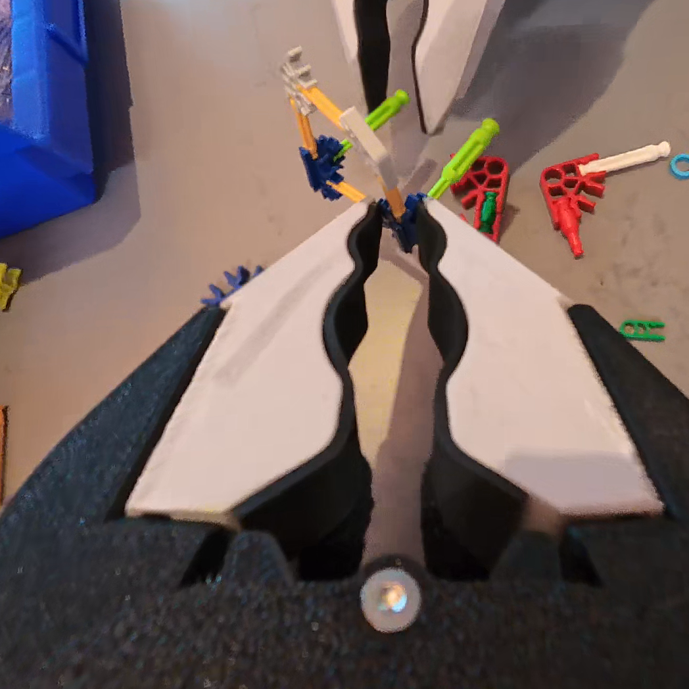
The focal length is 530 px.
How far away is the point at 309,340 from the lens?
9.0cm

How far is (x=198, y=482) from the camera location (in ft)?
0.24

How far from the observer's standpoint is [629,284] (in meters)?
0.18

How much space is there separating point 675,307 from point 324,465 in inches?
6.09

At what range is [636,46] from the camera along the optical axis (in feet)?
0.62

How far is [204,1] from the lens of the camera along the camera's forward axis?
0.26 metres

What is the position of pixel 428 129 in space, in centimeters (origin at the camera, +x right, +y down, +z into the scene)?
(2.7, -7.1, 16.1)

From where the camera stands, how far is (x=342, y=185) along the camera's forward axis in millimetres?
162

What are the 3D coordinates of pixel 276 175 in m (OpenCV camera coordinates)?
(-0.029, -0.077, 0.228)

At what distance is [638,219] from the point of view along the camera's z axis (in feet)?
0.59

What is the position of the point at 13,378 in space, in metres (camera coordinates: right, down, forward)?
(-0.138, 0.010, 0.246)

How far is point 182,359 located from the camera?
0.09m

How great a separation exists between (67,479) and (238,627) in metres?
0.03

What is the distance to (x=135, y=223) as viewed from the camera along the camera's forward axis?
245mm
